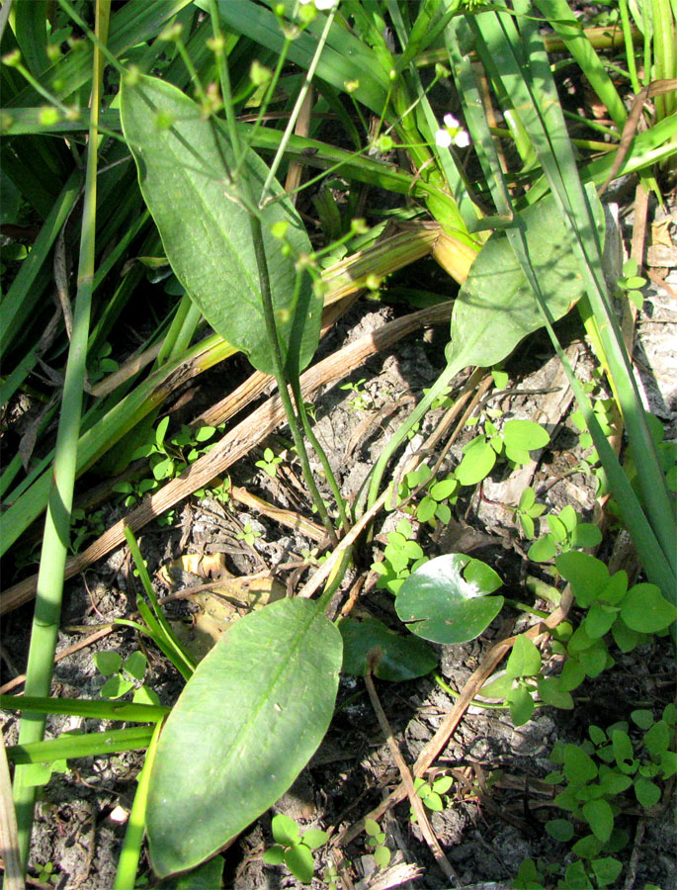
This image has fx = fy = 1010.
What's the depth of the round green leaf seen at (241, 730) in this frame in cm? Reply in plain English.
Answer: Measured from the camera, the round green leaf seen at (241, 730) is 37.9cm away.
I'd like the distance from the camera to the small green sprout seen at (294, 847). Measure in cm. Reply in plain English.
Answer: The small green sprout seen at (294, 847) sits 40.9cm from the camera.
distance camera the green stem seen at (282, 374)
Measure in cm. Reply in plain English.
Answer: From where the picture was taken, the green stem seen at (282, 374) is about 40.9cm away.
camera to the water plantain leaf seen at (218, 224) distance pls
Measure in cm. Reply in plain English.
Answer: Seen from the camera, the water plantain leaf seen at (218, 224) lies at a depth of 42.6cm.
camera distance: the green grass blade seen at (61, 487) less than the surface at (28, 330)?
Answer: yes
